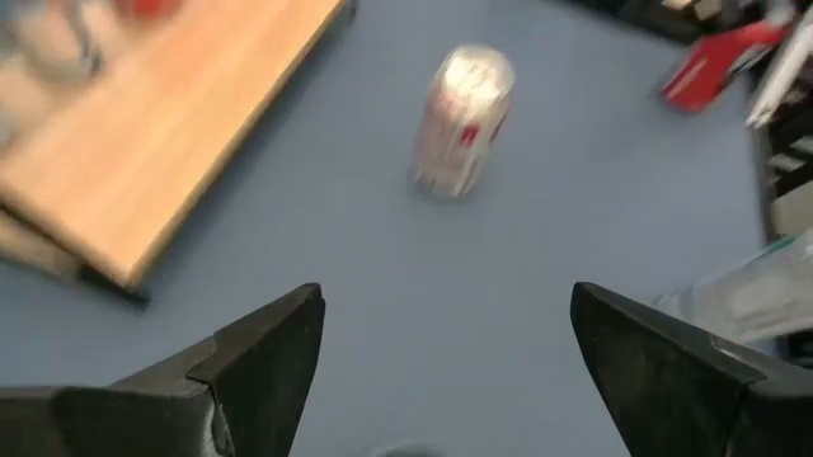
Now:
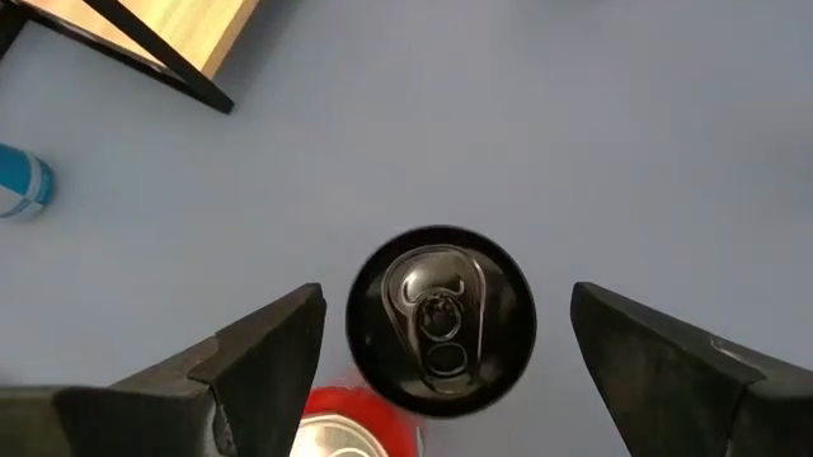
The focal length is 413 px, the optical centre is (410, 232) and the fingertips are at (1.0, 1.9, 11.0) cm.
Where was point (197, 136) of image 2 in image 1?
[109, 335]
